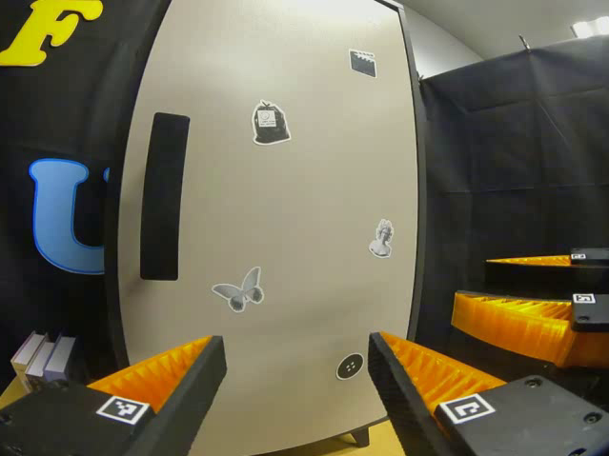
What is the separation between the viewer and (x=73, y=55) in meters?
0.52

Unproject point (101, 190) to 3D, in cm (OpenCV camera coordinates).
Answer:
(-47.8, -8.6, 59.9)

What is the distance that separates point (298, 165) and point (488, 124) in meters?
1.15

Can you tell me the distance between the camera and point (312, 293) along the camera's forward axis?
33.5 centimetres

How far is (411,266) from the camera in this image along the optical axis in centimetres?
40.0

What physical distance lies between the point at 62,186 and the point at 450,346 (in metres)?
1.50

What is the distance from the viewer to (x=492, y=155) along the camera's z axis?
105.1cm

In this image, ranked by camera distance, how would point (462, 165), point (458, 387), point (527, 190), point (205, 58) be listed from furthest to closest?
point (462, 165) > point (527, 190) > point (205, 58) > point (458, 387)

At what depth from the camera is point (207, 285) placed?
11.25 inches

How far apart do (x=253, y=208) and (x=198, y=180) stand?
6.4 centimetres

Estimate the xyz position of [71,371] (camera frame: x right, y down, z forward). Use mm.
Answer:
(-380, 293, 344)

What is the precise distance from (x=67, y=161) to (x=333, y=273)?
2.202 ft

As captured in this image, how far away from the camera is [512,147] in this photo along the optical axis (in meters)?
0.97

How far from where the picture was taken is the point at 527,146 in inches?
36.08

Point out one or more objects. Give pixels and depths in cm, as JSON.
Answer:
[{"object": "tall beige cabinet door", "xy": [269, 209], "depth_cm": 31.1}]

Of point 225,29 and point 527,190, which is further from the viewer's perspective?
point 527,190

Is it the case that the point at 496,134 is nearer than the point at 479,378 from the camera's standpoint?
No

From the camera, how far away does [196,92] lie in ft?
0.89
